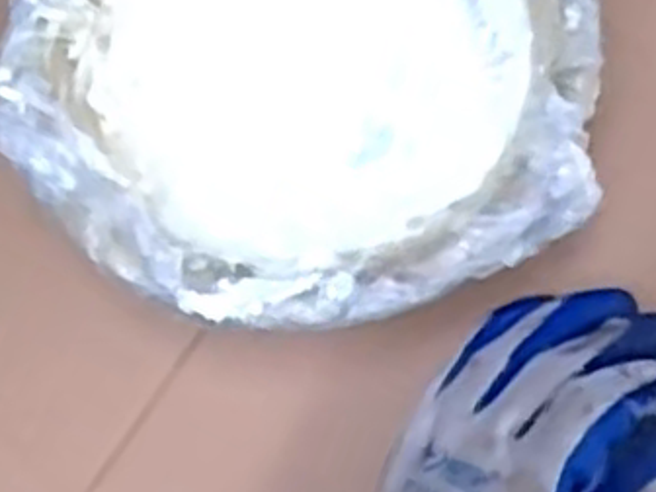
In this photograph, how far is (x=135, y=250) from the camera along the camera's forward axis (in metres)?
0.398

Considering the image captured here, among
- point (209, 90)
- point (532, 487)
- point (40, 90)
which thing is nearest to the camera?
point (532, 487)

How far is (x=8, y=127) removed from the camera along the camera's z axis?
0.401 meters

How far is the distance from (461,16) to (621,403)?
15.8 centimetres

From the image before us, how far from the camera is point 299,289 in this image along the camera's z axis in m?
0.392

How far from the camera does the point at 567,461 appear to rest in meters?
0.376

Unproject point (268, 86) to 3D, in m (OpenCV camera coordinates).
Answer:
(-0.022, -0.060, 0.465)

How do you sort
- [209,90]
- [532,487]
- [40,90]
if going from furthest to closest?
[209,90]
[40,90]
[532,487]

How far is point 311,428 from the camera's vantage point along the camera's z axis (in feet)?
1.450

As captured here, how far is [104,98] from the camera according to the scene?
0.446 meters

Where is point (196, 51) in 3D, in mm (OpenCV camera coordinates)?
(-49, -73, 463)

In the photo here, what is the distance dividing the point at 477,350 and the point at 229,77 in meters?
0.139

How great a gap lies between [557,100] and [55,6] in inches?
6.80

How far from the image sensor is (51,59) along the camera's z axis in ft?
1.392

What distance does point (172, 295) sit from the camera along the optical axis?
0.394 metres

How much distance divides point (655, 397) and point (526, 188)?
0.250 feet

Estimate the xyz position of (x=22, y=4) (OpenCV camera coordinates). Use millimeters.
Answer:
(-103, -81, 415)

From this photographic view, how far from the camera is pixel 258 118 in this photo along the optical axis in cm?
46.2

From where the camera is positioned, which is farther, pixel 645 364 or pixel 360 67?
pixel 360 67

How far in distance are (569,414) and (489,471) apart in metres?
0.030

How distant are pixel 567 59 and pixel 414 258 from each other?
81 millimetres

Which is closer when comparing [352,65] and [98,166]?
[98,166]

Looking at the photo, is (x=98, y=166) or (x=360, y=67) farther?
(x=360, y=67)
